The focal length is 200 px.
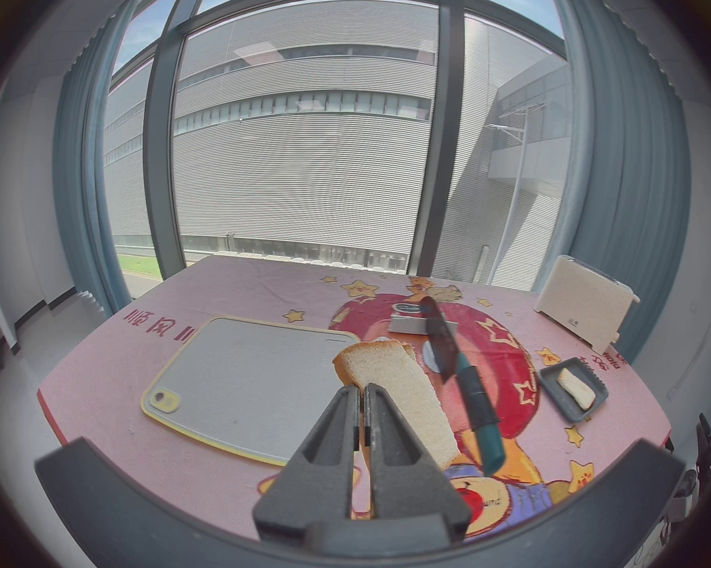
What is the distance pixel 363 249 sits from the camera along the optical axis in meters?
0.921

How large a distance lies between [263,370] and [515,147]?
111.1cm

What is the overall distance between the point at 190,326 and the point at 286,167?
2.514ft

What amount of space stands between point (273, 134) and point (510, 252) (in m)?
1.203

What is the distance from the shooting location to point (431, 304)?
31.4 centimetres

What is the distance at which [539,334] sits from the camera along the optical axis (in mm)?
354

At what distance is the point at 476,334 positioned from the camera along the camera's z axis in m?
0.351

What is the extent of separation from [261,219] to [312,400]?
92.4cm

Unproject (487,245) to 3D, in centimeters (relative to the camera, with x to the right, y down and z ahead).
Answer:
(59.8, -17.7, 81.9)

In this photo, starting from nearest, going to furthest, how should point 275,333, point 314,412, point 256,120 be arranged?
point 314,412 → point 275,333 → point 256,120

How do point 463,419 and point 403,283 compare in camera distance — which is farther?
point 403,283

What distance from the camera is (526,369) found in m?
0.266

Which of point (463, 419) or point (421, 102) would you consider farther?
point (421, 102)

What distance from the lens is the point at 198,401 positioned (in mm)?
178

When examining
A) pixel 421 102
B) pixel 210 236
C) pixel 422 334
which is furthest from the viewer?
pixel 210 236

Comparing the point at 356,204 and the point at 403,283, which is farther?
the point at 356,204

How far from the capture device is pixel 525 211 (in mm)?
722

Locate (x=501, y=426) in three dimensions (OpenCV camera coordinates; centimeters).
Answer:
(17.8, 17.5, 18.4)

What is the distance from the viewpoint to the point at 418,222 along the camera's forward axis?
2.744ft

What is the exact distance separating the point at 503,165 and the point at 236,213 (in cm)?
124.8

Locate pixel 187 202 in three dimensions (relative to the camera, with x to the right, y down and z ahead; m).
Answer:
(-0.966, -0.470, 0.919)

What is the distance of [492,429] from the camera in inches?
5.32

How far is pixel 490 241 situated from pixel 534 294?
0.349 meters
